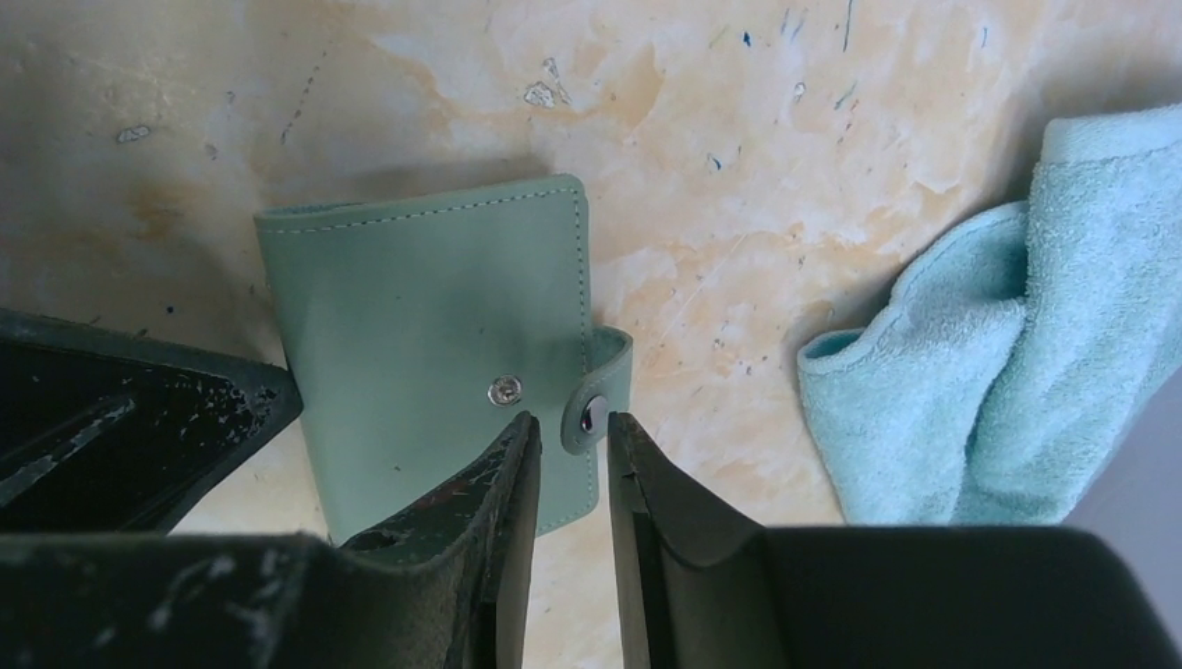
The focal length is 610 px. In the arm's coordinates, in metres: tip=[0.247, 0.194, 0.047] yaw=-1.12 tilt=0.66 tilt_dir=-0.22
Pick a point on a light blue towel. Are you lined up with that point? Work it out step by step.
Light blue towel: pixel (975, 400)
Where the gripper would land if it went straight down: (572, 417)
Offset right in the image ≈ 0.200 m
Offset up in the image ≈ -0.046 m (as if seen from straight overhead; perspective puts the point's pixel above the landing spot)
Image right, in the arm's axes = (cos(yaw), sin(yaw)) = (cos(-1.12), sin(-1.12)) = (0.436, -0.900)
Image up, in the arm's axes = (-sin(yaw), cos(yaw)) = (0.900, 0.436)
Move = offset right × image right + offset up × image up = 0.200 × (0.436, -0.900) + (-0.046) × (0.900, 0.436) = (0.046, -0.200) m
New position = tip + move = (0.247, 0.194) + (0.046, -0.200) = (0.293, -0.006) m
Length of the move = √(0.046² + (-0.200)²) = 0.205 m
Lined up (within 0.02 m)? 0.205 ≥ 0.02, so no
